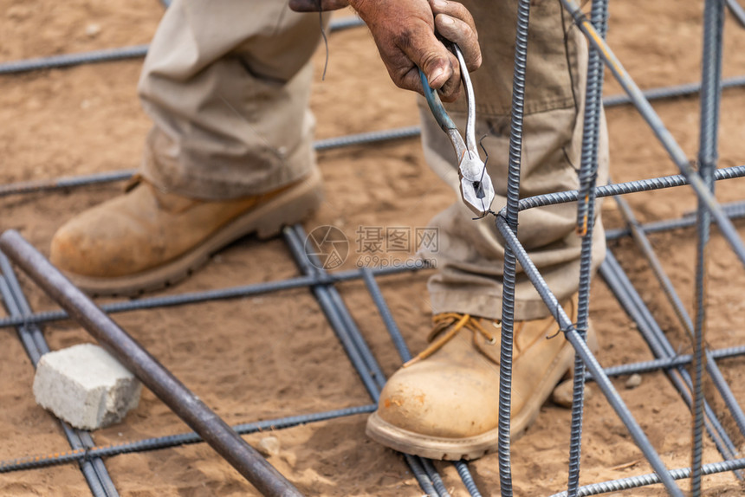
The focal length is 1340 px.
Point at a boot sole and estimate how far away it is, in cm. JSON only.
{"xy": [223, 236], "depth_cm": 156.4}
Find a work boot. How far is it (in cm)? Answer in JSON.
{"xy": [167, 233], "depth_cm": 152.1}
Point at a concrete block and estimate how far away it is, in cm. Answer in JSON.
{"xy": [85, 386], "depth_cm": 129.7}
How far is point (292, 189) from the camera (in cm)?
158.6
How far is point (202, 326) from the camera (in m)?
1.473
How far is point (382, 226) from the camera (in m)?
1.626
